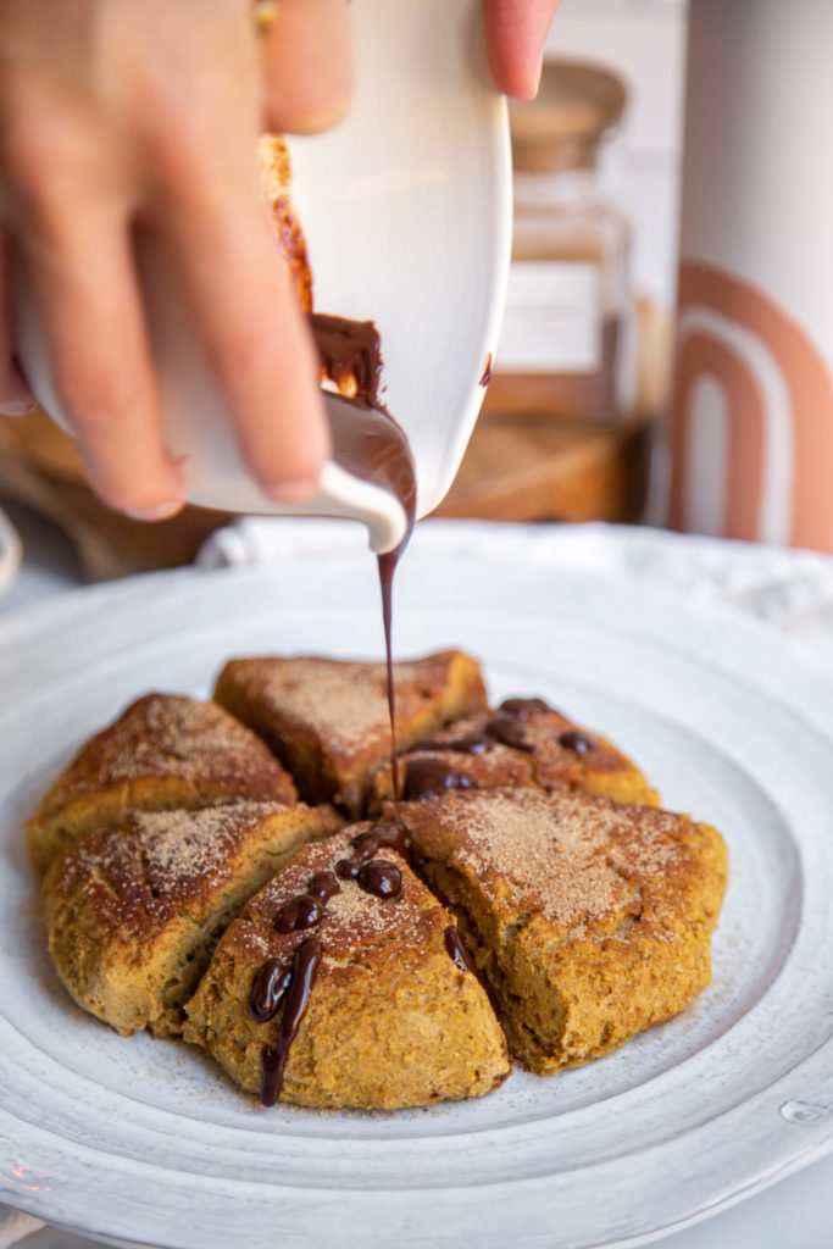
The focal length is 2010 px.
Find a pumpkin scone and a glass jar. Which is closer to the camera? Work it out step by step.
Pumpkin scone: pixel (575, 911), depth ≈ 44.0 cm
Glass jar: pixel (566, 259), depth ≈ 68.6 cm
Comparison: 44.0 < 68.6
Closer: pumpkin scone
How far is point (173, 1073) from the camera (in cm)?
43.3
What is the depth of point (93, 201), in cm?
32.7
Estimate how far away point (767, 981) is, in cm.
44.9
